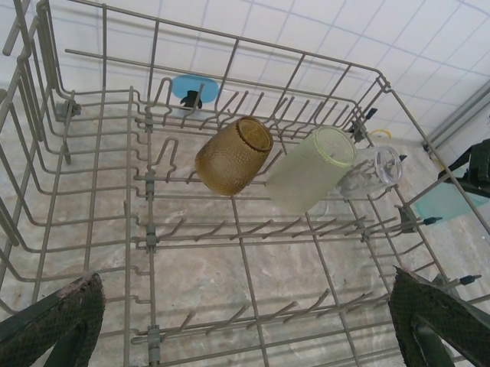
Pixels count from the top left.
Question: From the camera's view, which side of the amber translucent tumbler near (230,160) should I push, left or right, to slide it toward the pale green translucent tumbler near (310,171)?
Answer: left

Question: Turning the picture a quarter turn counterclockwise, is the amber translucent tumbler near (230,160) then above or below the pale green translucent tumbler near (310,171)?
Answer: below

